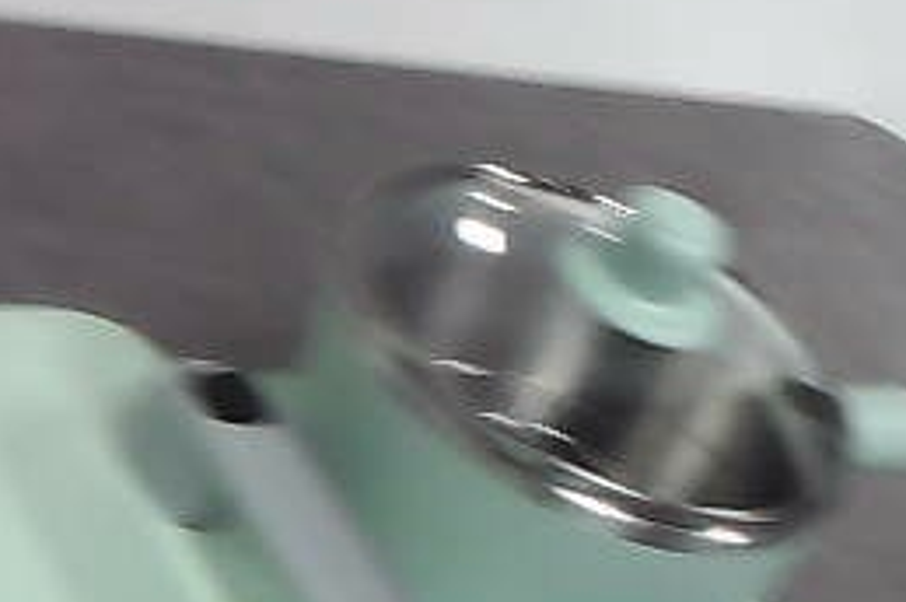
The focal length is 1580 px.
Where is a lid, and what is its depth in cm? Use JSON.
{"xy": [564, 323], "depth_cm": 45.7}
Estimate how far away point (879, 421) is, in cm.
55.6
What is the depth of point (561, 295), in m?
0.46
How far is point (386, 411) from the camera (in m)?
0.40
